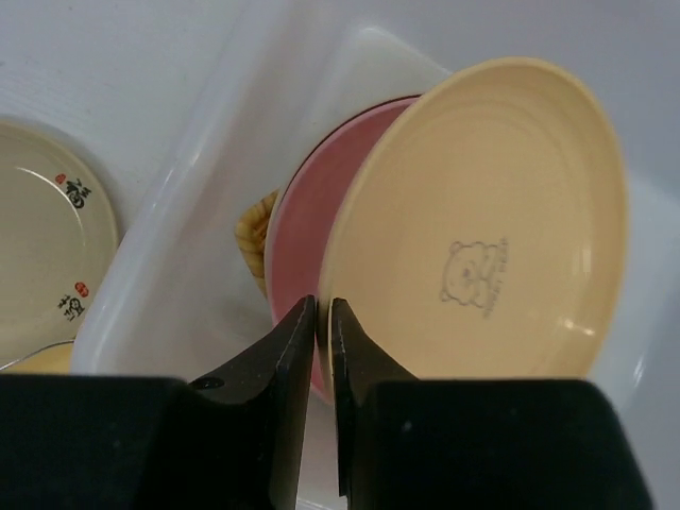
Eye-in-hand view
Measured against the plastic bin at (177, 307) and the cream plate at (475, 250), the gripper tips sit closer to the cream plate.
